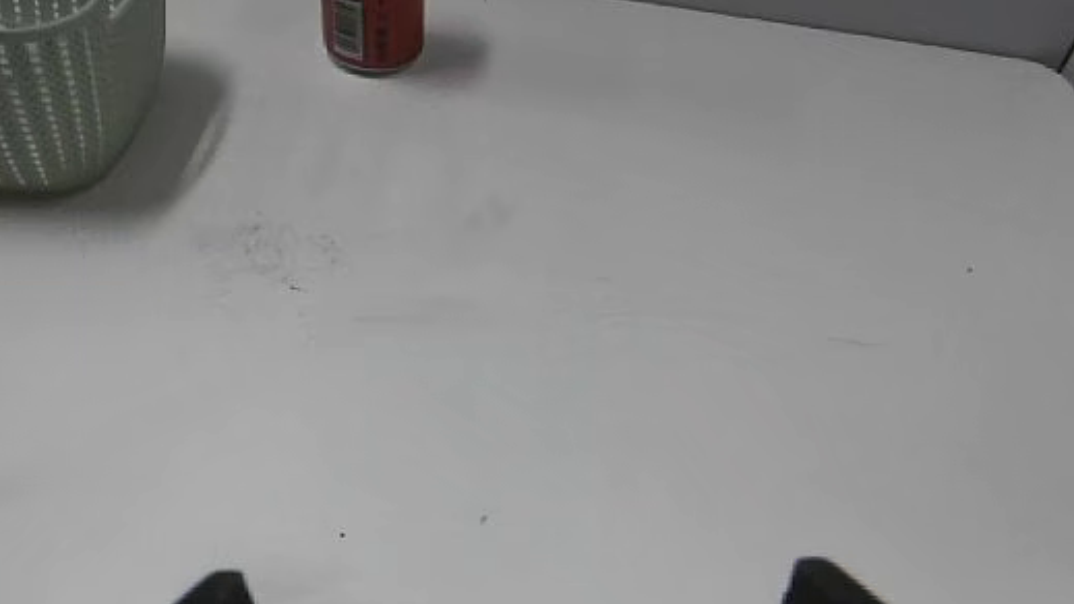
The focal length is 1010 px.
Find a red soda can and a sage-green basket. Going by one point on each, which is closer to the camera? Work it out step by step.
Red soda can: at (375, 21), depth ≈ 52.3 cm
Sage-green basket: at (13, 104), depth ≈ 41.7 cm
Depths: 41.7 < 52.3
Closer to the camera: sage-green basket
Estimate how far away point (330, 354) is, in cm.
42.2
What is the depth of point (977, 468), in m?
0.411
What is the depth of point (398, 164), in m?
0.504
